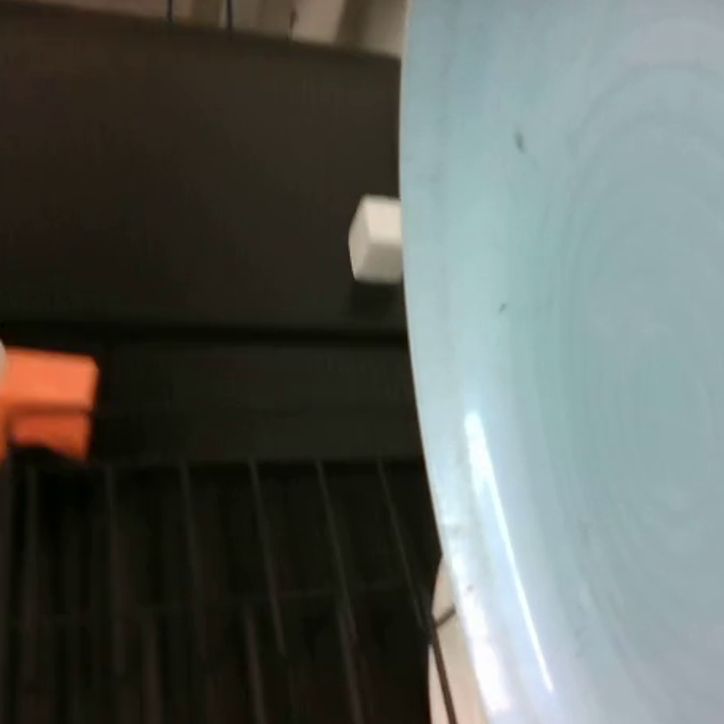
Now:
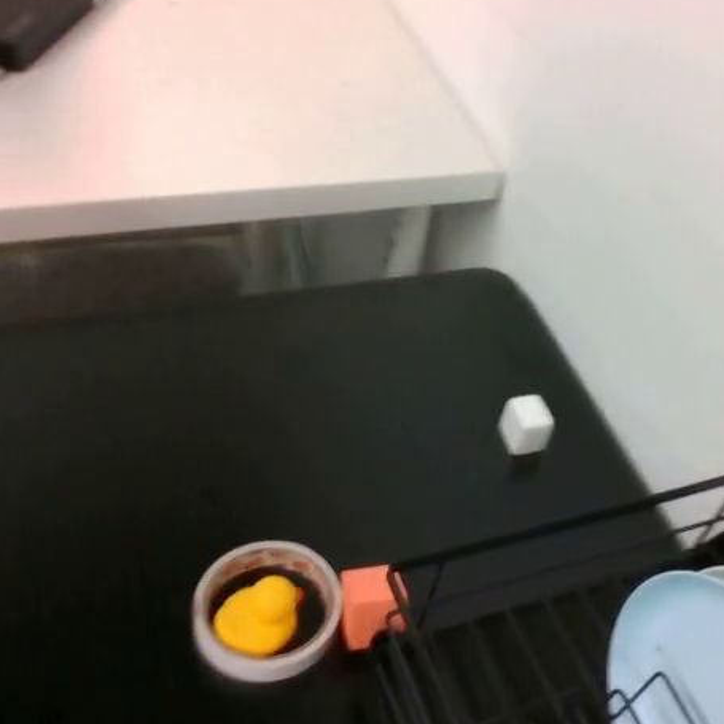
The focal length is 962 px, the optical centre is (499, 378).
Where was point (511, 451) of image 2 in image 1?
[353, 270]
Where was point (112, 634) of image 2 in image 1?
out of view
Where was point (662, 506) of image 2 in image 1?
hidden
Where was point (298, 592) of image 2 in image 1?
out of view
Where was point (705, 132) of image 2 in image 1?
out of view
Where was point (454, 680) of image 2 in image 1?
[150, 539]
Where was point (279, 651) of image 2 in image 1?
out of view
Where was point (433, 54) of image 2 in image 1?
out of view
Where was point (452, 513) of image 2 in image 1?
[237, 322]
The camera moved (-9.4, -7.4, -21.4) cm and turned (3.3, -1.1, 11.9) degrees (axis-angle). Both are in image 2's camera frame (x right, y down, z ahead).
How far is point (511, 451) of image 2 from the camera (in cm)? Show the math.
Same point in image 1: (353, 270)
Lens distortion: small
Corrected for the turn = (353, 270) rotated by (-3.3, 1.1, -11.9) degrees = (359, 356)
Disparity in x = 359 − 511 = -152 px
Pixels from centre = 359 − 499 = -140 px
Depth = (focal length × move right − pixels from centre × move ahead) ÷ disparity = (962 × (-9.4) − (-140) × (-21.4)) ÷ (-152) = (-9042.8 − 2996) ÷ (-152) = -12038.8 ÷ (-152) = 79.2 cm
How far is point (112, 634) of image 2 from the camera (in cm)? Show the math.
Same point in image 1: out of view, so can't triangulate
Depth ≈ 60.7 cm
